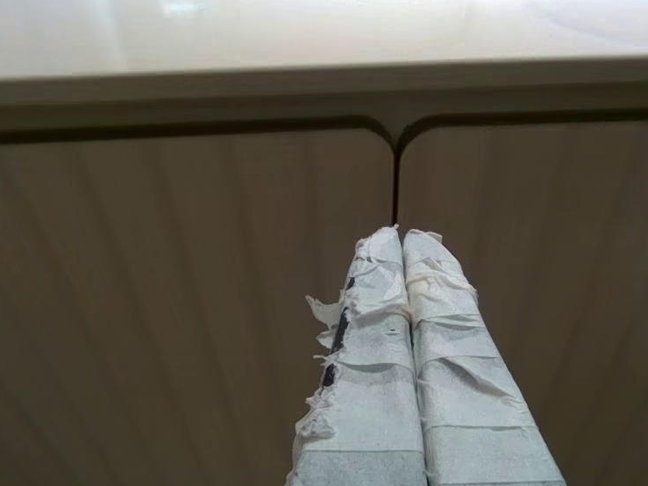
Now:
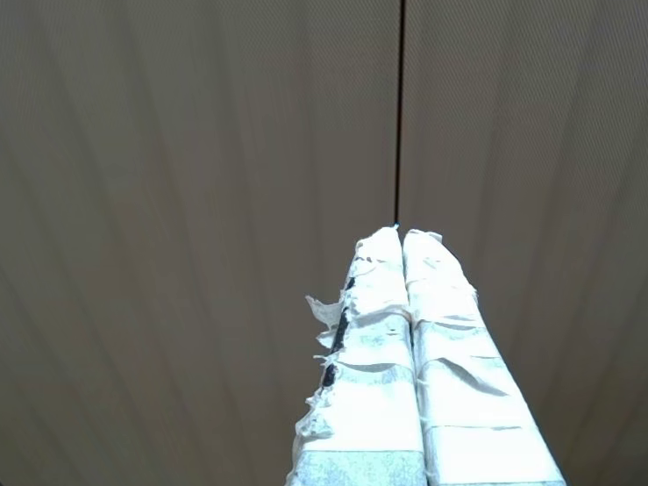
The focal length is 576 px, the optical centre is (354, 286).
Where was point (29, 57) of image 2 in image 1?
[164, 407]
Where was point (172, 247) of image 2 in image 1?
[238, 479]
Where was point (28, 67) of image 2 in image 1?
[162, 410]
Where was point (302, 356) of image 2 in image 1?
out of view
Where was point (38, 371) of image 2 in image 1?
out of view
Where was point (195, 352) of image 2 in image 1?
out of view
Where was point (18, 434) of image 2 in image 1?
out of view
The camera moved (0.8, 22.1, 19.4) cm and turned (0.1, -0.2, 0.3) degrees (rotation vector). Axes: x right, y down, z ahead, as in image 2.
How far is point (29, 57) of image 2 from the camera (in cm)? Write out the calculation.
In image 1: (164, 407)
Lens distortion: small
Corrected for the turn = (164, 407) rotated by (-0.1, 0.2, -0.3) degrees = (167, 409)
Disparity in y = 409 - 57 = 352 px
Pixels from centre = 409 - 286 = 123 px
Depth = (focal length * move down - pixels from centre * move ahead) / disparity = (576 * 22.1 - 123 * 19.4) / 352 = (12729.6 - 2386.2) / 352 = 10343.4 / 352 = 29.4 cm
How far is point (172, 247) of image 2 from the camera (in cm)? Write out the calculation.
In image 1: (238, 479)
Lens distortion: small
Corrected for the turn = (238, 479) rotated by (-0.1, 0.2, -0.3) degrees = (241, 481)
Disparity in y = 481 - 247 = 234 px
Pixels from centre = 481 - 286 = 195 px
Depth = (focal length * move down - pixels from centre * move ahead) / disparity = (576 * 22.1 - 195 * 19.4) / 234 = (12729.6 - 3783) / 234 = 8946.6 / 234 = 38.2 cm
